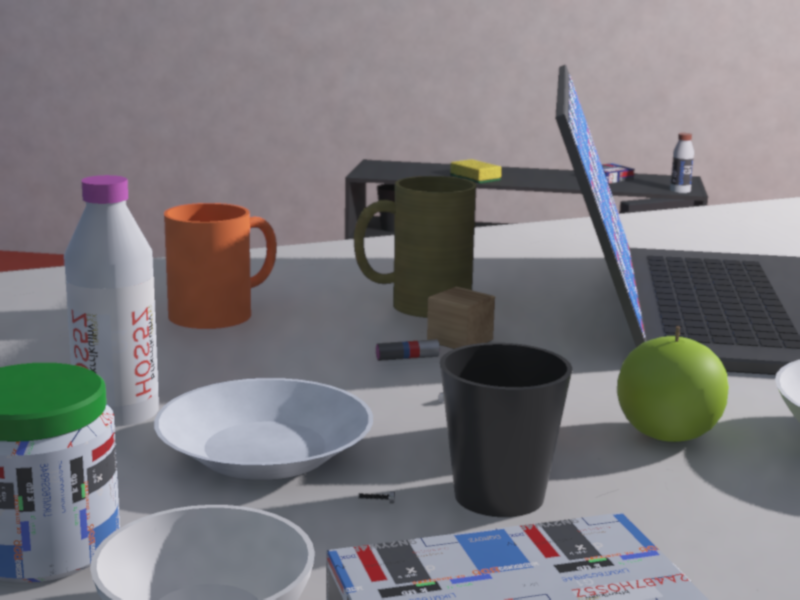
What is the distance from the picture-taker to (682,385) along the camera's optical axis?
0.793m

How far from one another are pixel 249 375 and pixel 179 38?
364.4 cm

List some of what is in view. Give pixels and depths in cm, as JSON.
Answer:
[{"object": "laptop", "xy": [687, 282], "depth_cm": 115.2}, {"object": "mug", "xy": [212, 264], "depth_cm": 101.8}]

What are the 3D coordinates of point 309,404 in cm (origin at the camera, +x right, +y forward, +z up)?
(-6.3, 84.5, -7.3)

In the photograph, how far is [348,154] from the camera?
14.433ft

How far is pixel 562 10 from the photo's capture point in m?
4.133

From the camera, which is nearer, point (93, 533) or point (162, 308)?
point (93, 533)

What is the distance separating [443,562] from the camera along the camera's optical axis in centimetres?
55.1

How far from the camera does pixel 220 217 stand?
3.528ft

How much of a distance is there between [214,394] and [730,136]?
3615 mm

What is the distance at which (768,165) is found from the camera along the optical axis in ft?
13.709

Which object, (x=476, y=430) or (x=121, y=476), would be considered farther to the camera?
(x=121, y=476)

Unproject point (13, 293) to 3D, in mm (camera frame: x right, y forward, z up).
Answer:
(-357, 1119, 6)

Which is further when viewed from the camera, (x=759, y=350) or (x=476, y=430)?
(x=759, y=350)

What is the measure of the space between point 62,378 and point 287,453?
0.593 ft

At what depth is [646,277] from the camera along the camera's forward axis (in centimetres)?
116.9

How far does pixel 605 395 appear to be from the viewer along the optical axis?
2.981 ft

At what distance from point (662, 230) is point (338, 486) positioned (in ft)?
2.471
